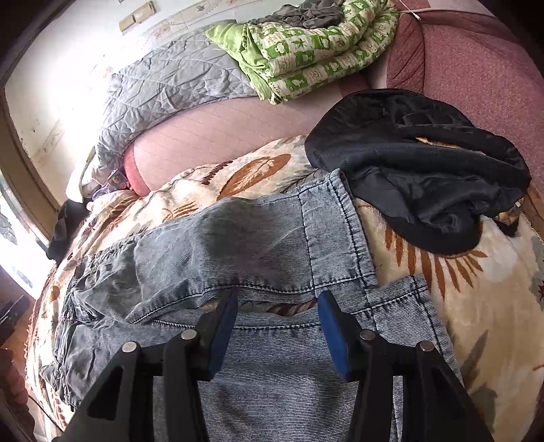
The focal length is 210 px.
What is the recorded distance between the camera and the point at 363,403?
1.64 inches

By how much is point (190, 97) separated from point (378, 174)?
48.4 centimetres

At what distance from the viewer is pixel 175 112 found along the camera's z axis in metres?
0.450

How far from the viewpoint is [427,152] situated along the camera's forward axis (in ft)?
0.652

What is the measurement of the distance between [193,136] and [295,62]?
1.061 feet

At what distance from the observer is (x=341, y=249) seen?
0.695 ft

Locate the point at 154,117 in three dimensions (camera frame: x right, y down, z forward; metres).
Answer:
(-0.344, -0.345, 0.441)

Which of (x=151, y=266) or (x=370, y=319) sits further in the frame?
(x=151, y=266)

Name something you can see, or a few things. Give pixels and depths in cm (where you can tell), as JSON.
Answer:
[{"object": "black garment", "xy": [425, 170], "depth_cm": 21.4}, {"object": "green blanket", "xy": [306, 54]}]

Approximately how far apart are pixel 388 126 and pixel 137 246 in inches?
19.38

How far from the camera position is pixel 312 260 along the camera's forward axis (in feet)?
0.710

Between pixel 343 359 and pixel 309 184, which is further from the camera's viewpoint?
pixel 309 184

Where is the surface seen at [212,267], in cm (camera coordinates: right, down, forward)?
(-6.0, 2.6, 19.1)

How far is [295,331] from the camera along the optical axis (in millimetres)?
162

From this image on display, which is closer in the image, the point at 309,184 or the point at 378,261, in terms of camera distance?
the point at 378,261

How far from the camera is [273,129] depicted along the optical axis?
1.550 ft

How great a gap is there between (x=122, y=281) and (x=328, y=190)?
0.338m

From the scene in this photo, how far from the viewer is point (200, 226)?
0.750 feet
